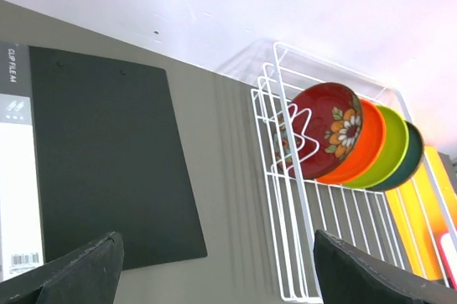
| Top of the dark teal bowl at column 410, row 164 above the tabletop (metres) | 0.140 |
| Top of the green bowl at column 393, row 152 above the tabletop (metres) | 0.142 |
